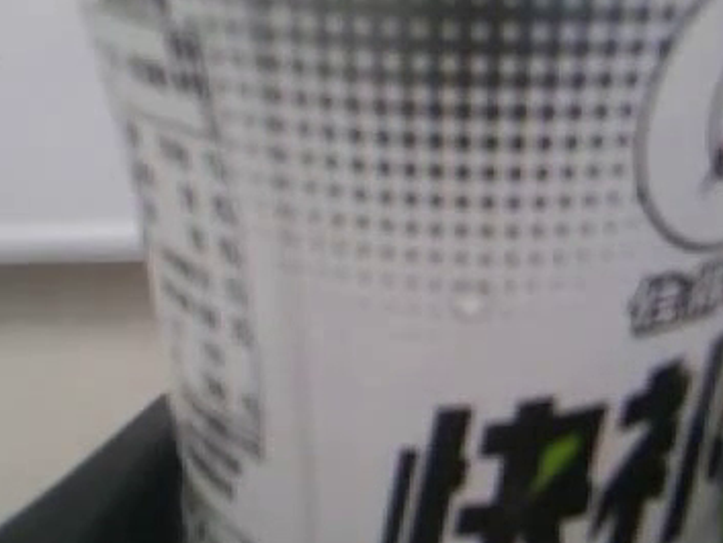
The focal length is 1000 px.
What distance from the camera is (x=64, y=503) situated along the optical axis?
8.5cm

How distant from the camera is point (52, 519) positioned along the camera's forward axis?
0.083 meters

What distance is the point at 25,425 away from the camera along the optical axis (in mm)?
242

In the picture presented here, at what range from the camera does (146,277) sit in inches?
10.38

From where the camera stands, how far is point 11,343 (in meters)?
0.259

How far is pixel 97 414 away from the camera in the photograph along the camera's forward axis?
24.0 centimetres

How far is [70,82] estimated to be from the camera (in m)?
0.319

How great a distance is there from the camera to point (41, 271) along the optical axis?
10.71 inches

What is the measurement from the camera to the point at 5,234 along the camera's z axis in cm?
27.9
